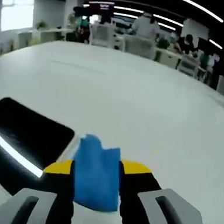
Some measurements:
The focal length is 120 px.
Prompt: I need to know if the blue cloth near 96,176 is closer than 0.2 feet to the camera. Write 1 for yes and 0 for no.
Response: 0

Prompt: What's the distance from my viewpoint to the point at 178,74 in feet? Leave out the unit.
Response: 2.6

Prompt: From this vantage point, how far off is the point at 132,155 in feet? Leave out the unit.
Response: 0.7

Prompt: In this picture, how far from the camera is the point at 125,10 in feet? Leave out the unit.
Response: 14.3

Prompt: Nearer to camera: the point at 56,21, or the point at 153,23?
Response: point at 153,23

Prompt: The blue cloth near 96,176 and the point at 112,35: distance in feet? Leave out the unit.
Response: 7.0

Prompt: 2.6 feet: is the point at 112,35 farther than that from the camera? Write 1 for yes and 0 for no.
Response: 1

Prompt: What's the depth to the point at 152,24 in feet? Leave out the unit.
Response: 5.8

